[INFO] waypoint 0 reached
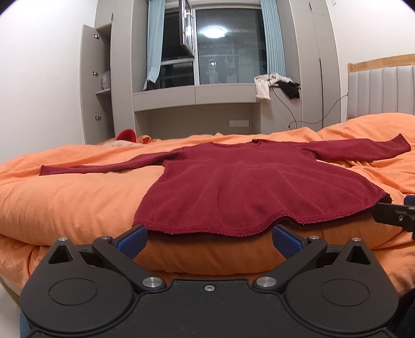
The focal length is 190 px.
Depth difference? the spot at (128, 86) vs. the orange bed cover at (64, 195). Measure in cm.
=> 159.2 cm
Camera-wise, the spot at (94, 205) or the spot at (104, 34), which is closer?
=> the spot at (94, 205)
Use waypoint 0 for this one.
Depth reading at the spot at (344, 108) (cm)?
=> 174.7 cm
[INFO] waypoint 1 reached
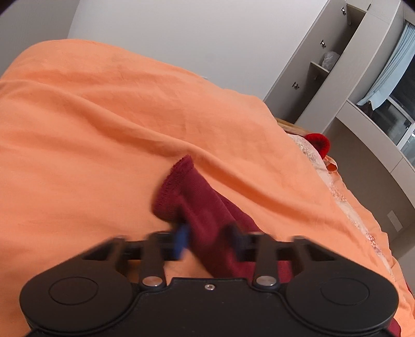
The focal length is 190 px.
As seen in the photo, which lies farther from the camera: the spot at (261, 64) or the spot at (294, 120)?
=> the spot at (294, 120)
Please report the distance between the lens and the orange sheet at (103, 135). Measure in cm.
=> 16.4 cm
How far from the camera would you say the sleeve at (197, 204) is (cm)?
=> 16.2 cm
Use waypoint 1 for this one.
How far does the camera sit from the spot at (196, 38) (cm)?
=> 97.9 cm
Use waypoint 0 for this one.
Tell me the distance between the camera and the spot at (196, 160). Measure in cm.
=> 47.6 cm
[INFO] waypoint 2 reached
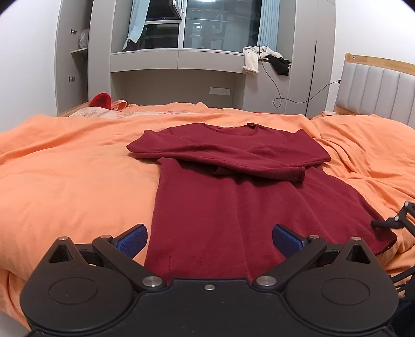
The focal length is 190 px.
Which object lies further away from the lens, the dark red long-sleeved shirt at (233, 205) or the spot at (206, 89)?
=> the spot at (206, 89)
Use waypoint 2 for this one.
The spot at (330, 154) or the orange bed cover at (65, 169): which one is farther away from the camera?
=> the spot at (330, 154)
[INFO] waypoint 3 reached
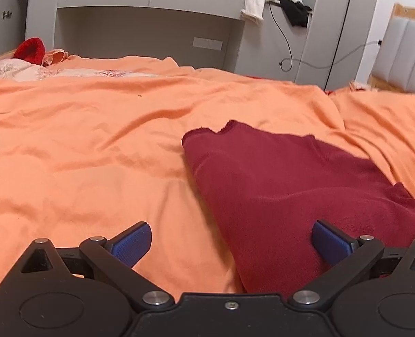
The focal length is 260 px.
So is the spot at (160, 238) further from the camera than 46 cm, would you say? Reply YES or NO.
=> NO
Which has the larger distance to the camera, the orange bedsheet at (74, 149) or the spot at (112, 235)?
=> the orange bedsheet at (74, 149)
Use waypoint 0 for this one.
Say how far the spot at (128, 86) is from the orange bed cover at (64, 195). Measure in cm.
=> 202.4 cm
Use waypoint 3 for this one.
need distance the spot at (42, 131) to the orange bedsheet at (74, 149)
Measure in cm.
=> 8.4 cm
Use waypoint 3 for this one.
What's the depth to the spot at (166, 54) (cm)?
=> 208.1 cm
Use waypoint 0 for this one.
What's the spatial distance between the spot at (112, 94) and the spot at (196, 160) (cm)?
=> 197.9 cm
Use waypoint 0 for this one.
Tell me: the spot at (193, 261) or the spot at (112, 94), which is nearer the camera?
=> the spot at (193, 261)
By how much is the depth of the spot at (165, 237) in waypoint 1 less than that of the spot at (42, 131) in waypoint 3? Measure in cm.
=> 22.4 cm
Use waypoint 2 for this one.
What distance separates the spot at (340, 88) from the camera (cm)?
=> 129.5 cm
